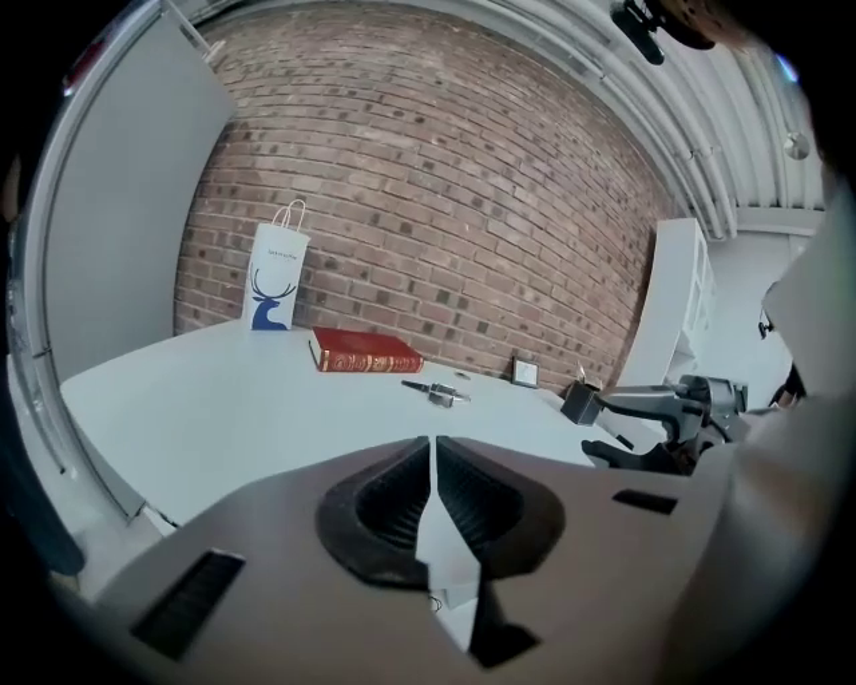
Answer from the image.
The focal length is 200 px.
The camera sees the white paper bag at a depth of seventeen inches.
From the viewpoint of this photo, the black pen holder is twenty inches away.
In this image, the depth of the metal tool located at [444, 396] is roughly sixteen inches.
